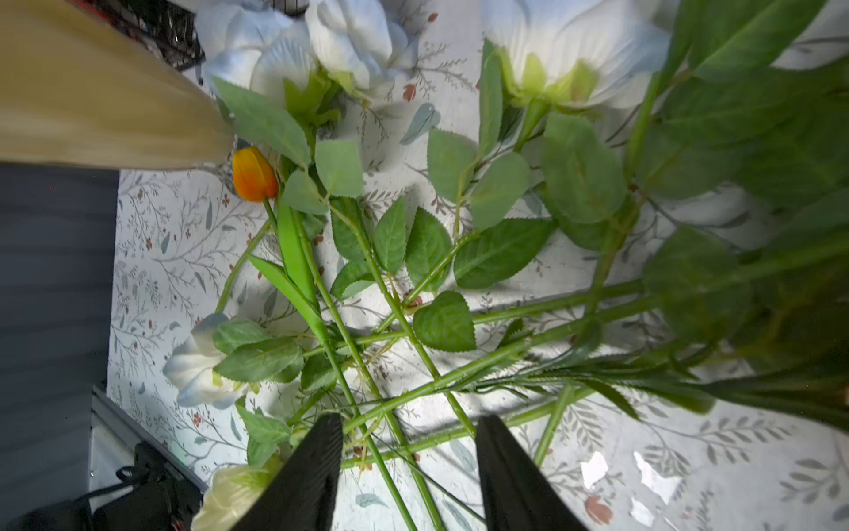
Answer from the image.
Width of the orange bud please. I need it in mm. Around 32 millimeters.
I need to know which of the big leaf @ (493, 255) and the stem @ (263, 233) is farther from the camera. The stem.
